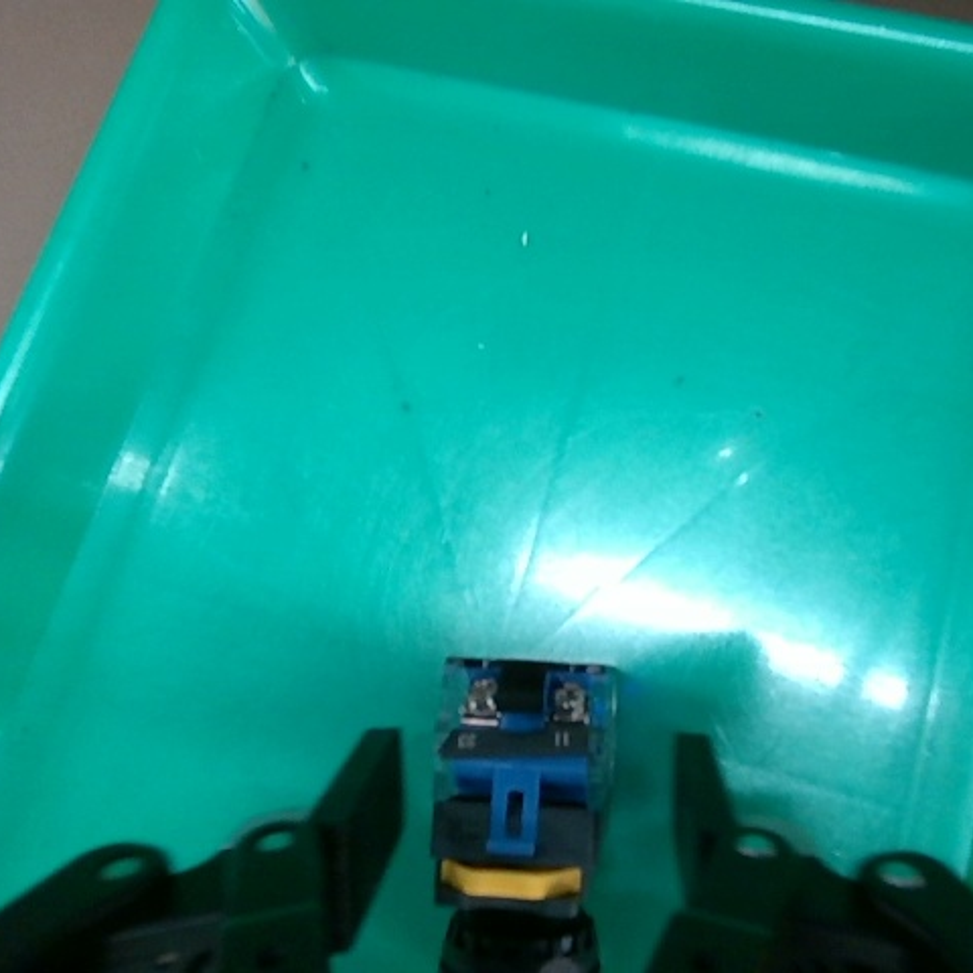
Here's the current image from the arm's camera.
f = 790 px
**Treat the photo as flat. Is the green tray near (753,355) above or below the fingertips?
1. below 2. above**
2. above

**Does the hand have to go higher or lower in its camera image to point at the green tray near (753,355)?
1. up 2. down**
1. up

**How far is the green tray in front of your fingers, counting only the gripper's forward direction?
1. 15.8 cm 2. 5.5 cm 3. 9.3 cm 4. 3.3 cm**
4. 3.3 cm

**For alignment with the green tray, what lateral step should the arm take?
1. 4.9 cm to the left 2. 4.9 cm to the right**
2. 4.9 cm to the right

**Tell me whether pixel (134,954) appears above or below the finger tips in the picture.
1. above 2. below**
2. below

